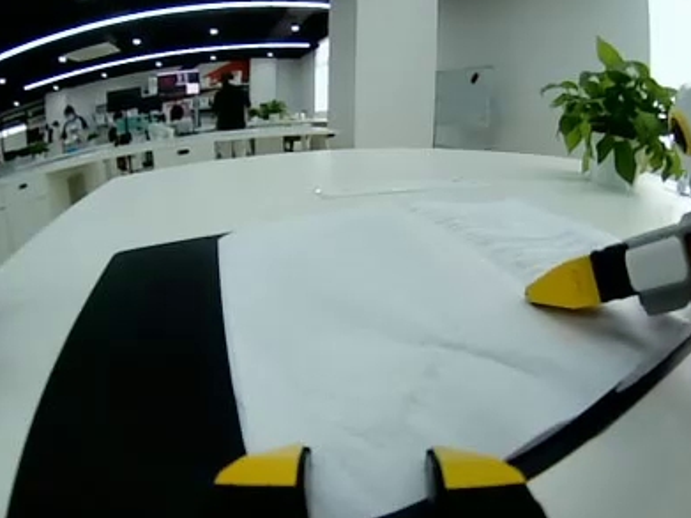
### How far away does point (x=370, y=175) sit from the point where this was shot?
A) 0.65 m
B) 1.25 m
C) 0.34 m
A)

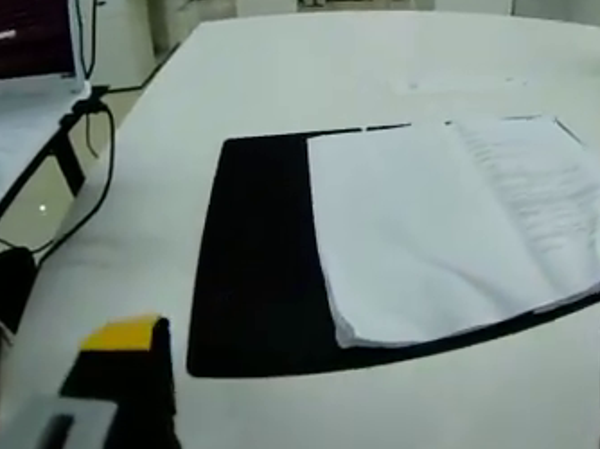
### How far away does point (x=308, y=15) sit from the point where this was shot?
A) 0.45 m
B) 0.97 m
B)

